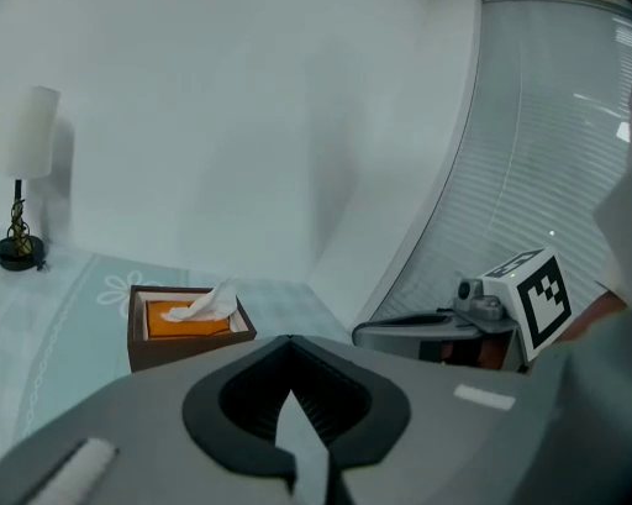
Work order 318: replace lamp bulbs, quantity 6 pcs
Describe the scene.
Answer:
A table with a pale green and white checked cloth stands against a white wall, with a lamp on the left and a brown tissue box nearer the middle. A gripper fills the foreground, and another device bearing a black and white square marker is on the right. Behind that device is a window with blinds.
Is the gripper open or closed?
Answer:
The gripper looks closed, with a piece of white material between its fingers.
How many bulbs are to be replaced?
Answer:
6 pcs
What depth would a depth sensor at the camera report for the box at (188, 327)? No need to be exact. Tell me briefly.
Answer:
It's 23 cm away.
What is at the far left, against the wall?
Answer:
It is a lamp with a white shade and a dark base.
